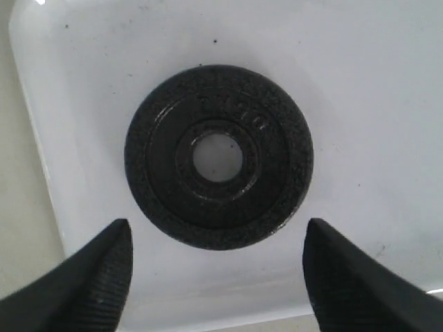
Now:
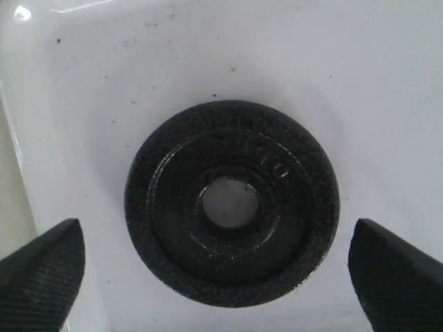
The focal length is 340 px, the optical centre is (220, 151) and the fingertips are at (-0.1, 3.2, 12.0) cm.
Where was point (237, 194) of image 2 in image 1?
[224, 150]
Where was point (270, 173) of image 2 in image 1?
[250, 126]
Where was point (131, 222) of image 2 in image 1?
[130, 175]
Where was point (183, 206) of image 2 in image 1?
[176, 159]
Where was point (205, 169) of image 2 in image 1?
[193, 125]
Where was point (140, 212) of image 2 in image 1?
[138, 166]
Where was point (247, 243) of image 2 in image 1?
[233, 188]
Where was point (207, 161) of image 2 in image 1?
[194, 117]
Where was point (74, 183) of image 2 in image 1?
[80, 148]
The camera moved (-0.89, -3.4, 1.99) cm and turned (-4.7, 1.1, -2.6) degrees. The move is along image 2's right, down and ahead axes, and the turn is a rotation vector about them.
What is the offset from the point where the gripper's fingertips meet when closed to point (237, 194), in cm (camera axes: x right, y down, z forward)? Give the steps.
In image 1: (224, 150)
Lens distortion: small
Corrected for the turn = (224, 150) rotated by (4.7, -1.1, 2.6) degrees = (218, 122)
Shift in y = 122 - 194 = -72 px
Pixels from centre = 122 - 151 = -29 px
Depth = (focal length · move down - pixels from centre · move ahead) / shift = (340 · (-3.4) - (-29) · 1.99) / (-72) = (-1156 - (-57.71)) / (-72) = -1098.29 / (-72) = 15.3 cm
Right of the camera = (x - centre x) · depth / focal length = (237 - 220) · 15.3 / 340 = 0.8 cm
Down from the camera = (y - centre y) · depth / focal length = (194 - 151) · 15.3 / 340 = 1.9 cm
From the fingertips = (right, down, depth) - fingertips = (0.8, 1.9, 15.3) - (-0.1, 3.2, 12.0) = (0.9, -1.3, 3.3) cm
Between the fingers? no
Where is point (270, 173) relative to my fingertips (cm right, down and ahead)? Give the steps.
In image 1: (250, 126)
Lens distortion: small
Corrected for the turn = (250, 126) rotated by (4.7, -1.1, 2.6) degrees = (245, 99)
Shift in y = 99 - 173 = -74 px
Pixels from centre = 99 - 151 = -52 px
Depth = (focal length · move down - pixels from centre · move ahead) / shift = (340 · (-3.4) - (-52) · 1.99) / (-74) = (-1156 - (-103.48)) / (-74) = -1052.52 / (-74) = 14.2 cm
Right of the camera = (x - centre x) · depth / focal length = (270 - 220) · 14.2 / 340 = 2.1 cm
Down from the camera = (y - centre y) · depth / focal length = (173 - 151) · 14.2 / 340 = 0.9 cm
From the fingertips = (right, down, depth) - fingertips = (2.1, 0.9, 14.2) - (-0.1, 3.2, 12.0) = (2.2, -2.3, 2.2) cm
Between the fingers? no
